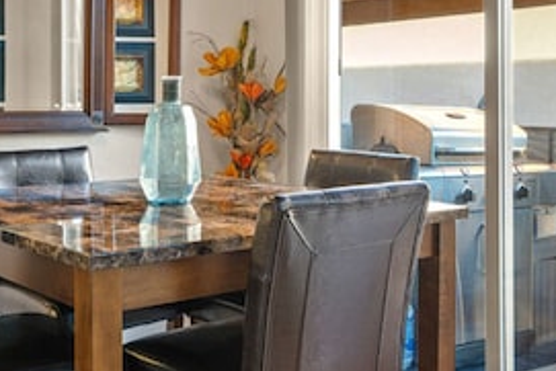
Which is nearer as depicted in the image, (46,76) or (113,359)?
(113,359)

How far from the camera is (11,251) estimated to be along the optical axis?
175 centimetres

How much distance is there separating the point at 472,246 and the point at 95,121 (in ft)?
4.95

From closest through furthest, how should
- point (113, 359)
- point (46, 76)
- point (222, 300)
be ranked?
point (113, 359) < point (222, 300) < point (46, 76)

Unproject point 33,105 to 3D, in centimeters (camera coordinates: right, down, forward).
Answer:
(-94, -30, 312)

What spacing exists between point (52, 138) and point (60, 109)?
4.8 inches

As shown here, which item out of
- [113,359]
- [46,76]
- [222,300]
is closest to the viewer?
[113,359]

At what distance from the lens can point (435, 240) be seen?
7.04 feet

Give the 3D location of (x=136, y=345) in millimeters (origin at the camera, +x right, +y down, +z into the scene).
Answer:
(-325, 363, 1929)

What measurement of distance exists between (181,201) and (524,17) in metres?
1.46

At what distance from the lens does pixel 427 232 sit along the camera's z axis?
2132mm

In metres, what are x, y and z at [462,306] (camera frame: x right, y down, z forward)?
(0.66, 0.43, 3.17)

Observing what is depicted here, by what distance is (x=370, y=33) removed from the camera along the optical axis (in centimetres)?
348

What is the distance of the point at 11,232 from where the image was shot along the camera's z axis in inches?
63.6

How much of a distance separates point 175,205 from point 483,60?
144 centimetres

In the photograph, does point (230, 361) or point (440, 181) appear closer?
point (230, 361)

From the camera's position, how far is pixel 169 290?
1.64 meters

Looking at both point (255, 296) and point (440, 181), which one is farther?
point (440, 181)

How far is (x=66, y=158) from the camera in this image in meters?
2.78

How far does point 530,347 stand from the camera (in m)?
3.00

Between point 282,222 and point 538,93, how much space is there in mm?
1611

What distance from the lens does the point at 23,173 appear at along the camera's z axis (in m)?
2.64

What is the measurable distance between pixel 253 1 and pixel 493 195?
1502 mm
